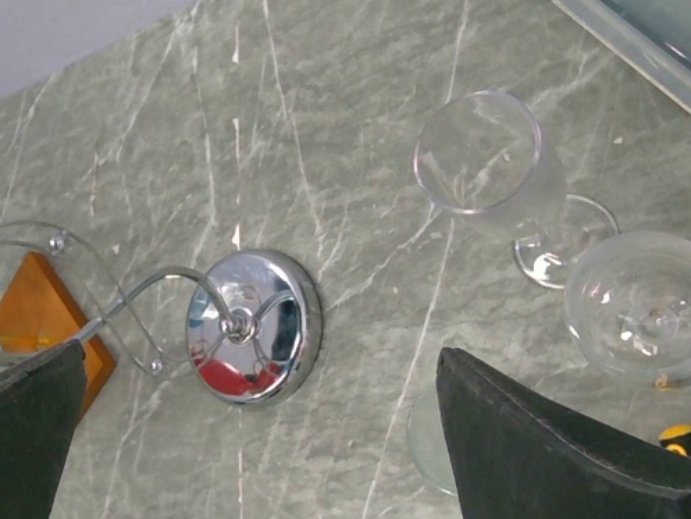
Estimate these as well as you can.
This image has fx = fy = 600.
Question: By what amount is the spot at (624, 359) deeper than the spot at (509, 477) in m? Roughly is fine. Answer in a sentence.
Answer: Compared with the spot at (509, 477), the spot at (624, 359) is farther from the lens by 0.15 m.

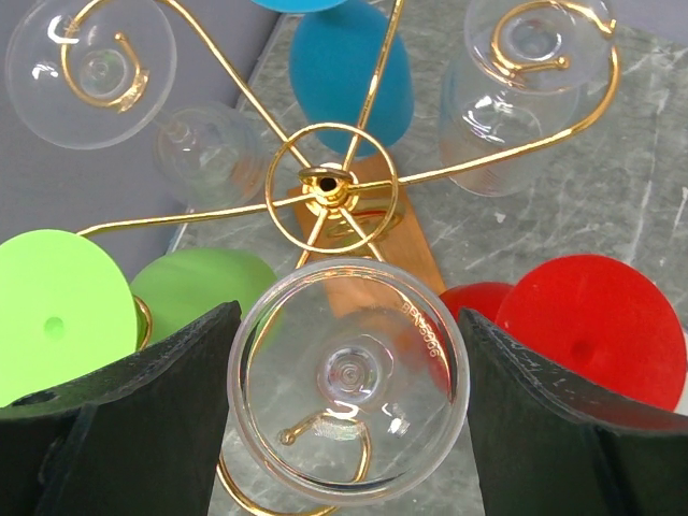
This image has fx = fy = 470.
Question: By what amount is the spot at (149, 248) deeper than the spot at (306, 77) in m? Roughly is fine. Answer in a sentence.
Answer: Compared with the spot at (306, 77), the spot at (149, 248) is farther from the lens by 0.26 m.

